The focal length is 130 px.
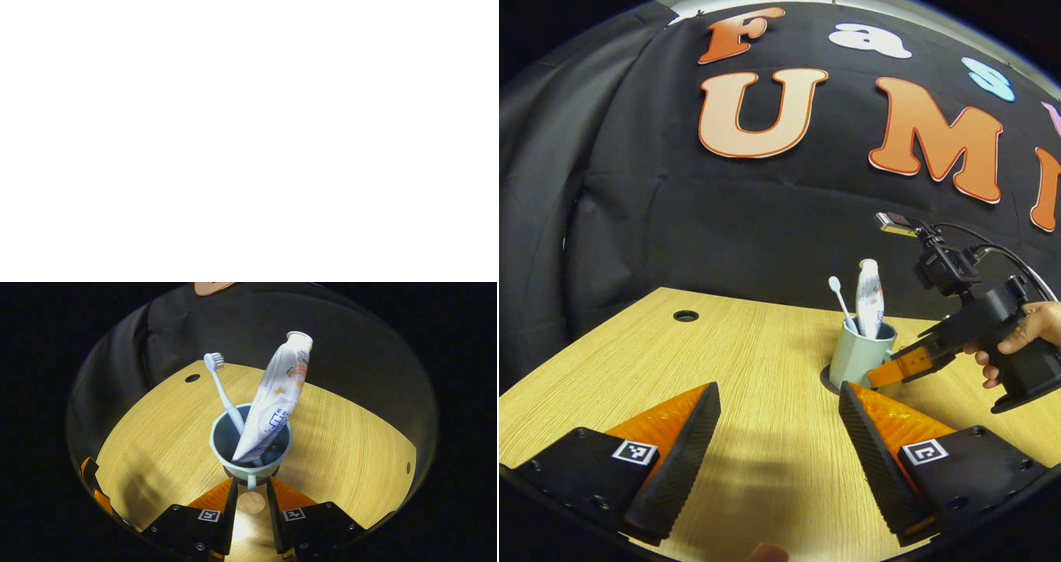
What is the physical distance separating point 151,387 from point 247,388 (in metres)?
0.633

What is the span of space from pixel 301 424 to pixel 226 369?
34.0 cm

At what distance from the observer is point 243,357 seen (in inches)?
14.51

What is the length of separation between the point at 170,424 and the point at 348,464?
424 millimetres

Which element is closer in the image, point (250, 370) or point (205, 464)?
point (205, 464)

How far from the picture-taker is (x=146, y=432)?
263 mm

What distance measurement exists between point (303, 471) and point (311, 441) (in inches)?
2.69

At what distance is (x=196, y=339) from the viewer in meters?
0.355

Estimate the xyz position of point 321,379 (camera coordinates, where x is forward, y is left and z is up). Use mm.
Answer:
(273, -194, 139)

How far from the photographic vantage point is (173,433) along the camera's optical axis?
10.02 inches

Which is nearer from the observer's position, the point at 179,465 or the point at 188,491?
the point at 188,491

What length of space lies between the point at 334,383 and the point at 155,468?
499 mm

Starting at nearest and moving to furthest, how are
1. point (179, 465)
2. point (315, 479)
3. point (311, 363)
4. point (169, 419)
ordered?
point (315, 479)
point (179, 465)
point (311, 363)
point (169, 419)

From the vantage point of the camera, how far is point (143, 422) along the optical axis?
0.287m

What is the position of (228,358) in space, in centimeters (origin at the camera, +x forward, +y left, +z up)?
(39.9, 7.6, 28.4)

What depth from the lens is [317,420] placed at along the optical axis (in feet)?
0.817

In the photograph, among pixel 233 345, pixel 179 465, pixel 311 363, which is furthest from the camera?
pixel 233 345

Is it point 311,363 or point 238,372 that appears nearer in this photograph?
point 311,363

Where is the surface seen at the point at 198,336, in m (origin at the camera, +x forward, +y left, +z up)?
(0.336, 0.199, 0.395)

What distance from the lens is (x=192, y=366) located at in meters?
0.472

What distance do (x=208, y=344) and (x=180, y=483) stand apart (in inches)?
19.93

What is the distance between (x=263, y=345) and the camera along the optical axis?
0.914 ft

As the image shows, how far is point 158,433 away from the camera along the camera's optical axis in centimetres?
25.7
